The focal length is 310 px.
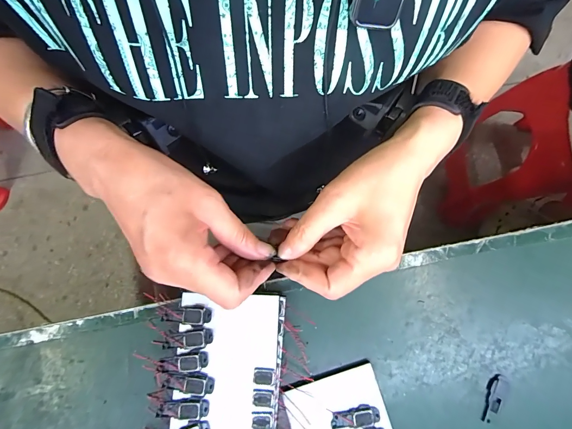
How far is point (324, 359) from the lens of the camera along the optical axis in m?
0.269

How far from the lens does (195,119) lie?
0.212 metres

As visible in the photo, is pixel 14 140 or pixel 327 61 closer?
pixel 327 61

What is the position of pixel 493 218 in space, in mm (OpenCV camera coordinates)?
(622, 12, 919)

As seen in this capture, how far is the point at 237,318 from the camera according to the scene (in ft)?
0.846

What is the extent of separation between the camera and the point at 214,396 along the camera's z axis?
0.243 meters

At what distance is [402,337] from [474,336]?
0.210 feet

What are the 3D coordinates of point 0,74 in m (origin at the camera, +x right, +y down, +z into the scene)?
(-0.224, -0.110, 0.241)

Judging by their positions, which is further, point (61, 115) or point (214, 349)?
point (214, 349)

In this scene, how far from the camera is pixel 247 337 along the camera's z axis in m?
0.254

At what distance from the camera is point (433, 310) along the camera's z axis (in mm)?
278

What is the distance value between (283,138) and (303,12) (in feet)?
0.268

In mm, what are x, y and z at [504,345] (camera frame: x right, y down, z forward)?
(193, 115, 271)

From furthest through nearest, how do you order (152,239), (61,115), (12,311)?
(12,311) > (61,115) > (152,239)

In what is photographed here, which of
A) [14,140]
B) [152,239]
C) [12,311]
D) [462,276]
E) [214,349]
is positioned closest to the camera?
[152,239]

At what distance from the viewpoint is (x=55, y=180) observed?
993mm

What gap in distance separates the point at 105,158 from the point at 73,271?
96.6 centimetres

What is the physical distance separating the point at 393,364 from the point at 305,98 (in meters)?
0.234

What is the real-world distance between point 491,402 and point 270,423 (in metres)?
0.190

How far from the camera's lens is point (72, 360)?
27.4 centimetres

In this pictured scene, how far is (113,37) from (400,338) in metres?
0.304

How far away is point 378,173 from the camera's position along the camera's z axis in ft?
0.668
